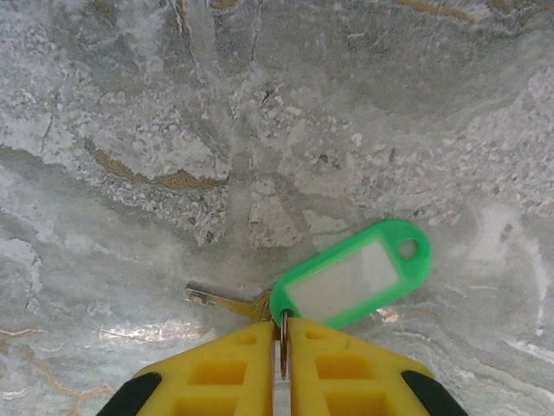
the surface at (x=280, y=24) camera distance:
8.5 centimeters
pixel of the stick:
no stick in this image
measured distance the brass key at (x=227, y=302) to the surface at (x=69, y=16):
8.7 centimeters
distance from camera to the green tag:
9.7 centimeters
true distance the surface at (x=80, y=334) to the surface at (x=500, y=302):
12.7 centimeters
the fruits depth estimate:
not in frame
